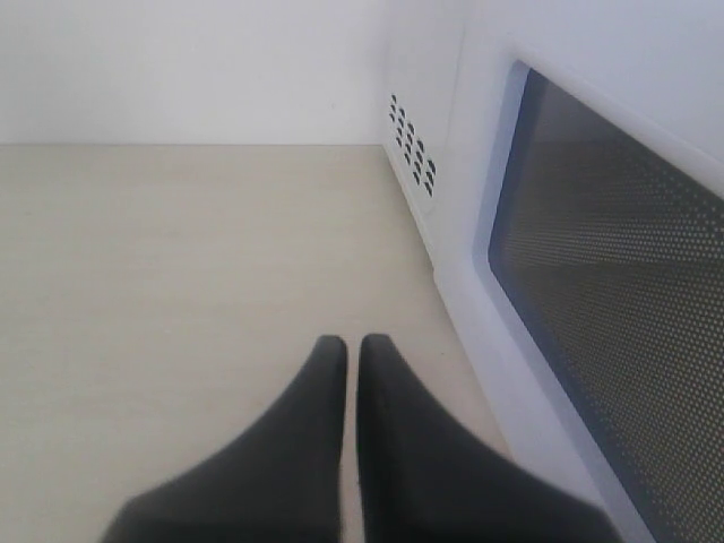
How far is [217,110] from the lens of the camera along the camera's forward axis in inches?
23.61

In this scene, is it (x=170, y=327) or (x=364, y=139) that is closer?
(x=170, y=327)

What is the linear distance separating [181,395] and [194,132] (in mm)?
363

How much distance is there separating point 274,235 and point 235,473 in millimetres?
422

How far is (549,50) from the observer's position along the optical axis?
238 mm

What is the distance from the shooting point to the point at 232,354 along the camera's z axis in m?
0.357

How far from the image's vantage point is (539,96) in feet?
0.875

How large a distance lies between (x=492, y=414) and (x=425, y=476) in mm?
280

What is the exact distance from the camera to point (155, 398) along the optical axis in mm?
325

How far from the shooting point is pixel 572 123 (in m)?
0.240

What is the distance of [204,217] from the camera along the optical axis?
1.638ft

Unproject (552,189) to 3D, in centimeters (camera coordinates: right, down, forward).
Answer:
(9.1, -2.7, 26.5)

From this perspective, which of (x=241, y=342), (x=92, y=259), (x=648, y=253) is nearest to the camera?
(x=648, y=253)

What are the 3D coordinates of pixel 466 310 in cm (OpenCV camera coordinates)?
(7.0, 4.2, 36.7)

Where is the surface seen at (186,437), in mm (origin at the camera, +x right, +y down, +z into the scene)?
(-94, 103, 303)

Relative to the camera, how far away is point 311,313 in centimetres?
39.4

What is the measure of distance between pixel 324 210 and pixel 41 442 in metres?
0.294

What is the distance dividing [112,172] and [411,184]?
30.4 cm

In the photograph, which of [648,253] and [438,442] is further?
[648,253]

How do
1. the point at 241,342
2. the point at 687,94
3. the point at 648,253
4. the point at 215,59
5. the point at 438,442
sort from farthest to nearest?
the point at 215,59, the point at 241,342, the point at 648,253, the point at 687,94, the point at 438,442

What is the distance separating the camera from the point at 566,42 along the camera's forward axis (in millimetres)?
225
